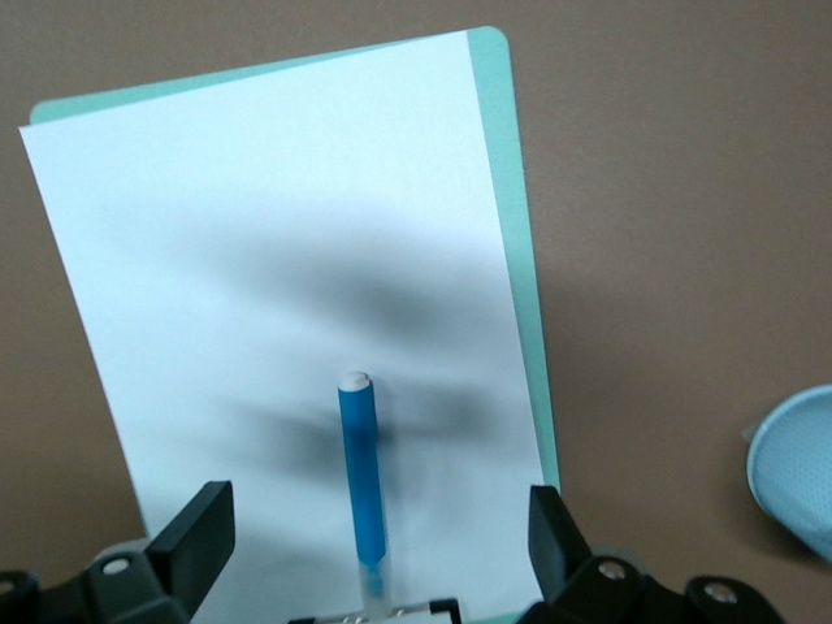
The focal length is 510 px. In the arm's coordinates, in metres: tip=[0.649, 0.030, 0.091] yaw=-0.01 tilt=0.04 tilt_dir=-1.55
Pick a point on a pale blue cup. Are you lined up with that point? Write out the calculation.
Pale blue cup: at (789, 454)
Where the gripper would land: (395, 404)
Gap right in the image: about 0.187 m
Gap up in the image: about -0.020 m
Image right, in the arm's axes = (cos(yaw), sin(yaw)) = (cos(-0.01), sin(-0.01)) = (1.000, -0.010)
Image up, in the arm's axes = (-sin(yaw), cos(yaw)) = (0.010, 1.000)
Move = gap right * image right + gap up * image up = 0.187 * (1.000, -0.010) + (-0.020) * (0.010, 1.000) = (0.187, -0.022) m
Target = tip + move = (0.649, 0.030) + (0.187, -0.022) = (0.836, 0.008) m
Distance to move = sqrt(0.187^2 + (-0.022)^2) = 0.188 m
Lined up (within 0.02 m)? 0.188 >= 0.02, so no
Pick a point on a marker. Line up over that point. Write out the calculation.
Marker: at (356, 397)
Where the gripper would land: (395, 404)
Gap right in the image: about -0.018 m
Gap up in the image: about 0.008 m
Image right, in the arm's axes = (cos(yaw), sin(yaw)) = (cos(-0.01), sin(-0.01)) = (1.000, -0.010)
Image up, in the arm's axes = (-sin(yaw), cos(yaw)) = (0.010, 1.000)
Move = gap right * image right + gap up * image up = -0.018 * (1.000, -0.010) + 0.008 * (0.010, 1.000) = (-0.018, 0.008) m
Target = tip + move = (0.649, 0.030) + (-0.018, 0.008) = (0.631, 0.038) m
Distance to move = sqrt((-0.018)^2 + 0.008^2) = 0.01970 m
Lined up already (within 0.02 m)? 0.01970 < 0.02, so yes
